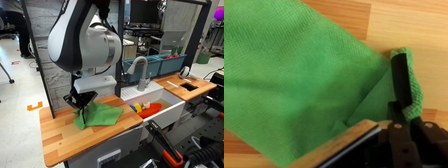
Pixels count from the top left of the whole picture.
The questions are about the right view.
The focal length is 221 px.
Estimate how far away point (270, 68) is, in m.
0.187
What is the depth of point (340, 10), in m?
0.191
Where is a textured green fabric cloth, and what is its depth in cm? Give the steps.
Location: (278, 65)
Endpoints: (235, 134), (318, 12)
Size in the image = sqrt((318 - 235)^2 + (134 - 12)^2) = 148 px
True size ≈ 13.1 cm
Depth = focal length * true size / size in the image = 221 * 13.1 / 148 = 19.6 cm
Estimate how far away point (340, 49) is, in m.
0.192
